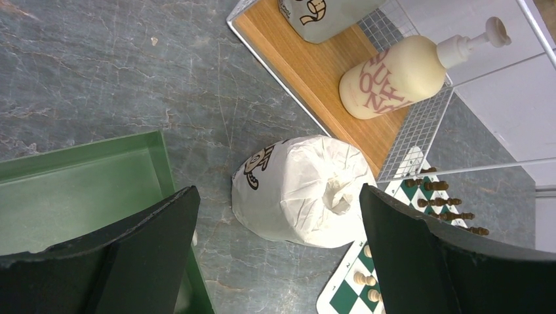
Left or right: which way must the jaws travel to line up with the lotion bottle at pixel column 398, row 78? right
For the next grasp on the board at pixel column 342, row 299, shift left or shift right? right
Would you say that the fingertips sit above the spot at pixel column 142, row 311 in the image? yes
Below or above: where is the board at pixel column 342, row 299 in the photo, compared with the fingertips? below
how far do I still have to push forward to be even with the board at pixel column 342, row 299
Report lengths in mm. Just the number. 10
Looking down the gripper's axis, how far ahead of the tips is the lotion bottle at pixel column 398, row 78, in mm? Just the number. 195
